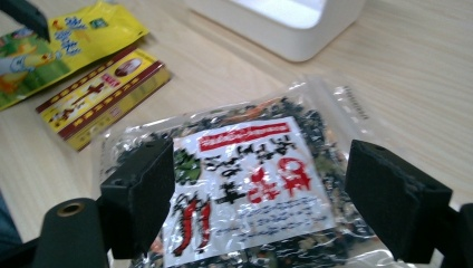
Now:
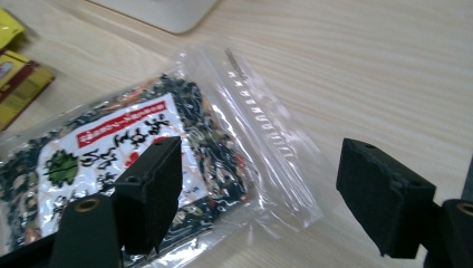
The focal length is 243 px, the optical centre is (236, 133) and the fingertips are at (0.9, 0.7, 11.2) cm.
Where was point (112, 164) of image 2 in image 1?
[236, 174]
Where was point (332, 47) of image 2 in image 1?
[455, 104]
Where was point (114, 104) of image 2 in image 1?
[235, 116]
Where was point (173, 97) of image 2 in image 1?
[295, 121]
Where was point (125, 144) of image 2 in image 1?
[249, 157]
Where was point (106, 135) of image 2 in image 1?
[229, 144]
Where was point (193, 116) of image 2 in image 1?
[317, 144]
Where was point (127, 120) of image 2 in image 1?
[250, 134]
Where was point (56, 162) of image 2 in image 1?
[178, 159]
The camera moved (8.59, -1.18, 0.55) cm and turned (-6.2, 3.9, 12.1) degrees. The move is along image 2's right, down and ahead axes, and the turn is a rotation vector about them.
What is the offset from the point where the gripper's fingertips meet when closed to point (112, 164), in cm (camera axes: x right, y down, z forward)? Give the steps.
In image 1: (236, 174)
Lens distortion: small
With the camera's turn undone = (236, 174) rotated by (6.2, -3.9, -12.1) degrees = (225, 148)
Shift in x = 225 − 112 = 113 px
Pixels from centre = 225 − 236 = -11 px
Depth = (focal length × move right − pixels from centre × move ahead) ÷ shift = (243 × 8.59 − (-11) × 0.55) ÷ 113 = (2087.37 − (-6.05)) ÷ 113 = 2093.42 ÷ 113 = 18.5 cm
Right of the camera = (x − centre x) × depth ÷ focal length = (112 − 236) × 18.5 ÷ 243 = -9.4 cm
Down from the camera = (y − centre y) × depth ÷ focal length = (164 − 133) × 18.5 ÷ 243 = 2.4 cm
Offset = (right, down, depth) − fingertips = (-9.4, 2.4, 18.5) − (0.9, 0.7, 11.2) = (-10.3, 1.7, 7.3) cm
Between the fingers? no
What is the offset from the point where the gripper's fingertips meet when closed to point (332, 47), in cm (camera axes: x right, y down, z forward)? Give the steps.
In image 1: (455, 104)
Lens distortion: small
With the camera's turn undone = (455, 104) rotated by (6.2, -3.9, -12.1) degrees = (419, 37)
Shift in x = 419 − 332 = 87 px
Pixels from centre = 419 − 236 = 183 px
Depth = (focal length × move right − pixels from centre × move ahead) ÷ shift = (243 × 8.59 − 183 × 0.55) ÷ 87 = (2087.37 − 100.65) ÷ 87 = 1986.72 ÷ 87 = 22.8 cm
Right of the camera ≈ 9.2 cm
Down from the camera ≈ -8.2 cm
Offset = (right, down, depth) − fingertips = (9.2, -8.2, 22.8) − (0.9, 0.7, 11.2) = (8.3, -8.9, 11.6) cm
Between the fingers? no
